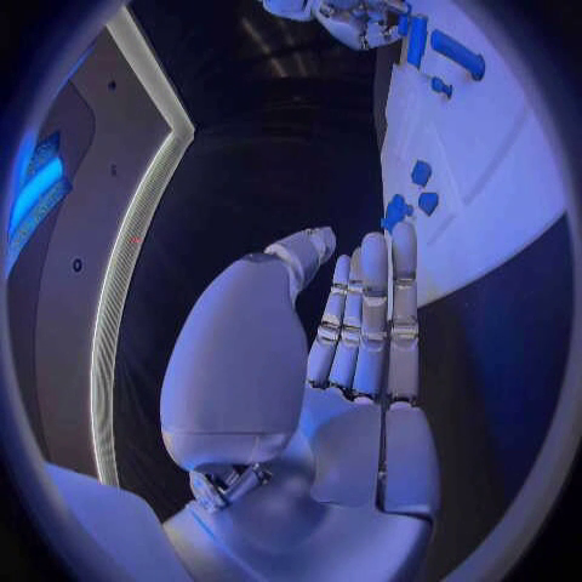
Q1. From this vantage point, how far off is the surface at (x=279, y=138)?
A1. Approximately 1026 mm

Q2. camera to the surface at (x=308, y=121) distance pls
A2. Approximately 1007 mm

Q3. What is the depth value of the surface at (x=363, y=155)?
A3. Approximately 827 mm

